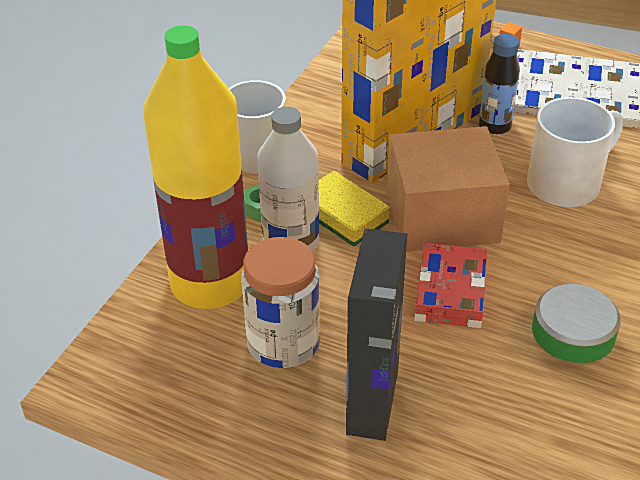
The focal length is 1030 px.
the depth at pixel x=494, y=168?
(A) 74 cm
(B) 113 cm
(B) 113 cm
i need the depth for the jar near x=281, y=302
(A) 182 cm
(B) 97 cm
(B) 97 cm
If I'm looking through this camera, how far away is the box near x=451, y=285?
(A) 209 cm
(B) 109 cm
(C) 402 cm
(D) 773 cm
(B) 109 cm
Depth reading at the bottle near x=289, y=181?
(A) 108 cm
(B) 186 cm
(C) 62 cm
(A) 108 cm
